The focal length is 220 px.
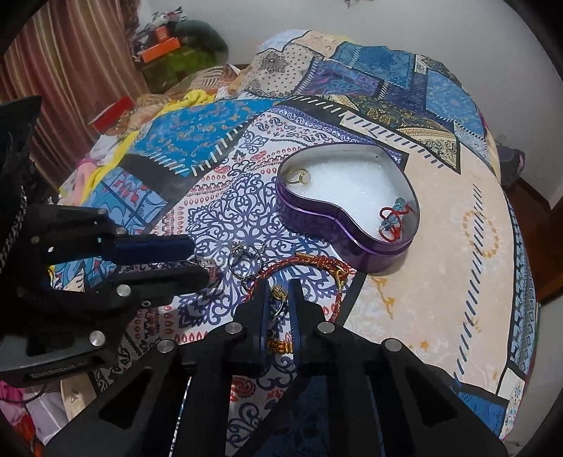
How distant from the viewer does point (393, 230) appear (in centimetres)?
12.2

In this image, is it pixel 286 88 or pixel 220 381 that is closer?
pixel 220 381

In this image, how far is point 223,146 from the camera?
0.723ft

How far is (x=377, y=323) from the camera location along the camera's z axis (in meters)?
0.111

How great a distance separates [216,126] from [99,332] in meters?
0.269

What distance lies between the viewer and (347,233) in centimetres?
12.3

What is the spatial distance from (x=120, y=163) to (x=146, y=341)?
23.1 centimetres

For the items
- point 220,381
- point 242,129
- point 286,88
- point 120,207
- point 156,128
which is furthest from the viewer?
point 286,88

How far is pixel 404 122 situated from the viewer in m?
0.211

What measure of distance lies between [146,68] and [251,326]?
1927 millimetres

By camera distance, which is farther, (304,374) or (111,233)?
(111,233)

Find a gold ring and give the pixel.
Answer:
(298, 175)

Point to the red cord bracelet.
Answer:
(309,262)

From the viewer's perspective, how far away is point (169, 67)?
1.076 meters

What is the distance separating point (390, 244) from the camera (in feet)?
0.358

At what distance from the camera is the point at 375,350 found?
2.59 inches

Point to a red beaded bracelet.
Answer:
(394,218)

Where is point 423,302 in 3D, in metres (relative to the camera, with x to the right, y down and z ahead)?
(0.103, 0.048, 0.118)

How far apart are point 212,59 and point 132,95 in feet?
2.368

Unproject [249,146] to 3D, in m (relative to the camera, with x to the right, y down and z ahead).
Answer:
(-0.027, -0.091, 0.218)
